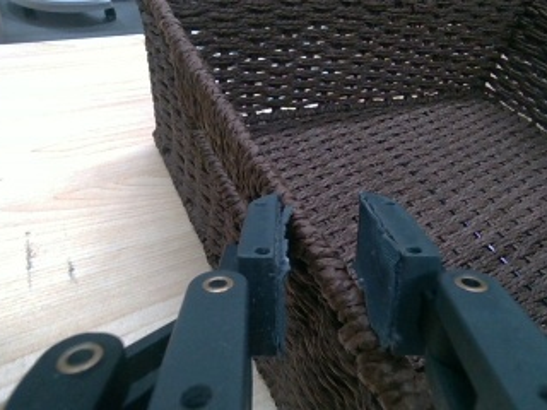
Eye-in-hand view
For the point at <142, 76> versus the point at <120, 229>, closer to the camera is the point at <120, 229>.
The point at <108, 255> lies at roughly 22.7cm from the camera.
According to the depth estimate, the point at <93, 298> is 20.8cm from the camera.
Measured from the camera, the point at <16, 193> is 24.9cm away.
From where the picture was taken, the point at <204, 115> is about 16.7cm away.
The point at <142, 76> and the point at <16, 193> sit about 17.7cm from each other.
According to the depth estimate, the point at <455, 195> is 28.2cm from the camera.
